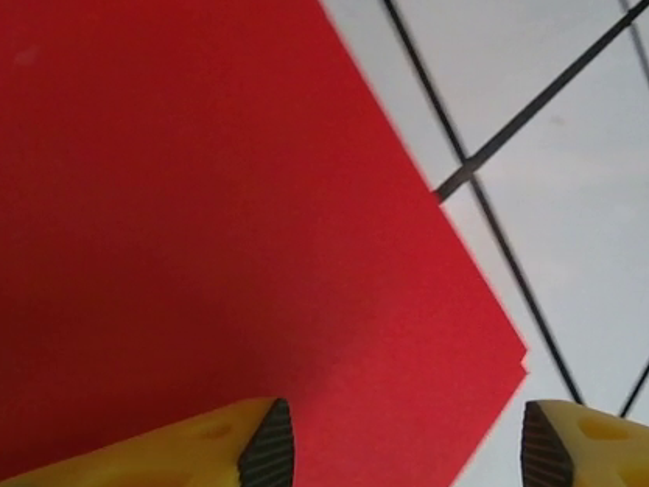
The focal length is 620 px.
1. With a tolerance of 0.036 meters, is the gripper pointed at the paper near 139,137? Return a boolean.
false
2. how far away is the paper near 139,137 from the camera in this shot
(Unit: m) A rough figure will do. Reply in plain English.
Somewhere near 0.10 meters.
